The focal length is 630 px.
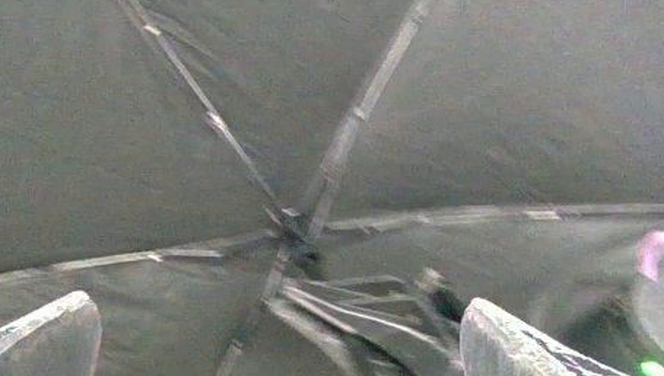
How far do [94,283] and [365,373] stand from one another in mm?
292

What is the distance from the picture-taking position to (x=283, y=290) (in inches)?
14.77

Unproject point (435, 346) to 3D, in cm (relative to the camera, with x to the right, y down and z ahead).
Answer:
(5.3, 8.2, 32.5)

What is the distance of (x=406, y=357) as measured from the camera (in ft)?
1.086

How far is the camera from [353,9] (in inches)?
21.87

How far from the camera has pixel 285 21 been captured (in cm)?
54.5

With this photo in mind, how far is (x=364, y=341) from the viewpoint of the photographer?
0.350 meters

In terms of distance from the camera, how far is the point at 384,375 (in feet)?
1.116

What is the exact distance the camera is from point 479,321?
0.132 m

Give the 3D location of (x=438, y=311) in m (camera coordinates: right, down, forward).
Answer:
(0.061, 0.071, 0.361)

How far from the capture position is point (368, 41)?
56.0 cm

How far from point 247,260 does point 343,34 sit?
215 millimetres

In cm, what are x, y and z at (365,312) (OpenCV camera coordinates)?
(1.9, 7.2, 35.8)

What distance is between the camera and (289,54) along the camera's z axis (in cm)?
54.7
